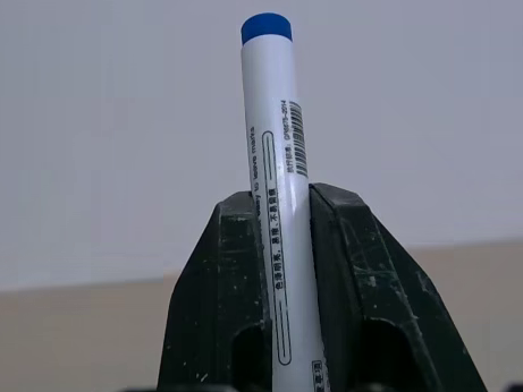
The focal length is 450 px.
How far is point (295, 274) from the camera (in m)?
0.086
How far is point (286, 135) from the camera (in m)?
0.099
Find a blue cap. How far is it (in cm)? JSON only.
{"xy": [262, 24], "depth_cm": 10.8}
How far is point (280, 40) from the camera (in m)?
0.108
